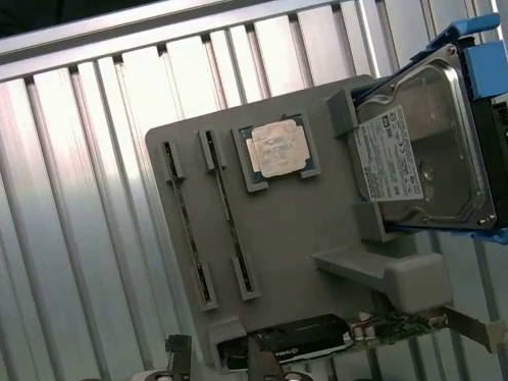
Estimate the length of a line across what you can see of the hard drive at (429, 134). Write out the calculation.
Real span: about 10.0 cm
Opposite edges: (417, 64), (446, 228)
Apparent span = sqrt((446 - 417)^2 + (228 - 64)^2) = 167 px
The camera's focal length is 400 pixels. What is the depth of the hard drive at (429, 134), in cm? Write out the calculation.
Depth = focal length * real span / apparent span = 400 * 10.0 / 167 = 24.0 cm
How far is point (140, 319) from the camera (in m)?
0.355
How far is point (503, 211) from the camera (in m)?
0.206
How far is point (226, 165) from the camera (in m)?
0.344
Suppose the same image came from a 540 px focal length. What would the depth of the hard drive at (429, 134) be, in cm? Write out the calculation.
Depth = focal length * real span / apparent span = 540 * 10.0 / 167 = 32.3 cm
